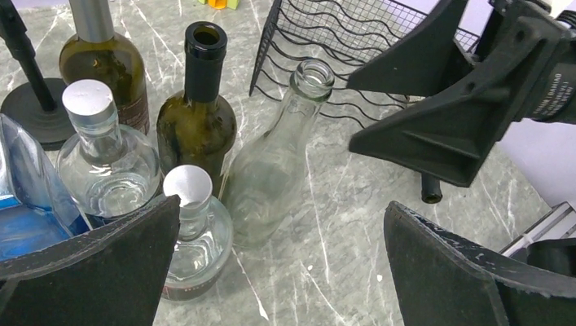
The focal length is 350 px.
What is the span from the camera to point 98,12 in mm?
286

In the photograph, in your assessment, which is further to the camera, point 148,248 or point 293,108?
point 293,108

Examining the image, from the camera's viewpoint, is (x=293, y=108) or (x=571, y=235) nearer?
(x=293, y=108)

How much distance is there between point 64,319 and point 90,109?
0.710ft

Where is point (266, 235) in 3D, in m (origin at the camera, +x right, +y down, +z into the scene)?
(-0.027, 0.093, 0.452)

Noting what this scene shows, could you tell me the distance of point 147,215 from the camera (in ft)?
0.391

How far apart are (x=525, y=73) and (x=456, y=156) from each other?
65 mm

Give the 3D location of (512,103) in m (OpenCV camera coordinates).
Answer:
(0.120, -0.032, 0.184)

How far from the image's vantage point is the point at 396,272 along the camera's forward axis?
131 millimetres

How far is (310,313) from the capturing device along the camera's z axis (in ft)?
1.507

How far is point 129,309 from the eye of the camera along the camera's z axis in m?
0.106

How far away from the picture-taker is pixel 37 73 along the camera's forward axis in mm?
425

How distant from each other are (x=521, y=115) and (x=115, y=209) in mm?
336

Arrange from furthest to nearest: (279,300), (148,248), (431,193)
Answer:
(431,193) > (279,300) > (148,248)

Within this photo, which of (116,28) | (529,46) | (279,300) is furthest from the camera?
(116,28)

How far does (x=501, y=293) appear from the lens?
65 millimetres

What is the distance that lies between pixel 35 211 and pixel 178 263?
138mm

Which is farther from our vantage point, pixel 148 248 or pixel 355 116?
pixel 355 116

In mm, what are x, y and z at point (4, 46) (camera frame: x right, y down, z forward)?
(-423, -173, 529)

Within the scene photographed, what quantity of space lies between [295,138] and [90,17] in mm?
193

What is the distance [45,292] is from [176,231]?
0.079m

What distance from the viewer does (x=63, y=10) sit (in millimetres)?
593

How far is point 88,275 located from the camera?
8.4 cm
